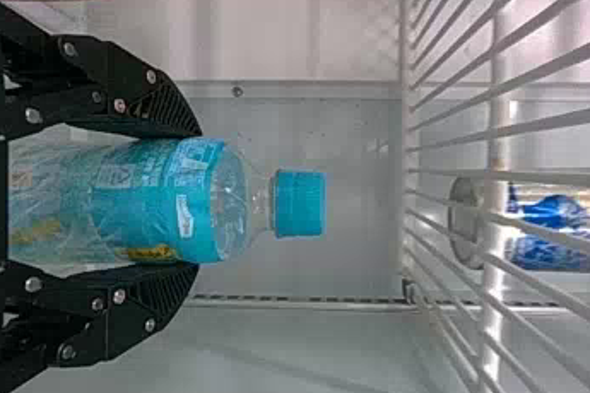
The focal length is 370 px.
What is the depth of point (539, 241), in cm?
16.7
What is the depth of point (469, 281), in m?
0.172
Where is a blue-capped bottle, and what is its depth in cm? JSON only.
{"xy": [146, 200], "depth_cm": 15.7}
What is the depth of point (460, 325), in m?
0.288
